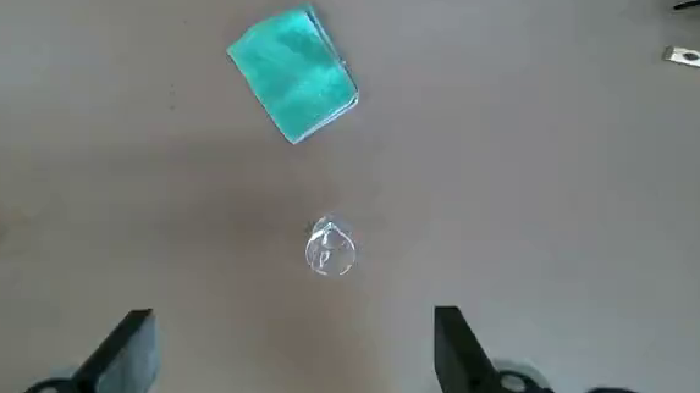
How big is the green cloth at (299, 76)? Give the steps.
Actual size ≈ 14.7 cm
Edges: (263, 21), (328, 121)
Apparent size = √((328 - 263)² + (121 - 21)²) = 119 px
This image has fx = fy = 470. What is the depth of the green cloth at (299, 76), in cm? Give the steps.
Distance = focal length · actual size / apparent size = 470 · 14.7 / 119 = 58.1 cm
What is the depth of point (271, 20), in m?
0.57
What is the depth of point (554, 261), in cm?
63.3
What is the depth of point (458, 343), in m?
0.12
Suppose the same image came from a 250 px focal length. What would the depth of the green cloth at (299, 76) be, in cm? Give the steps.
Distance = focal length · actual size / apparent size = 250 · 14.7 / 119 = 30.9 cm
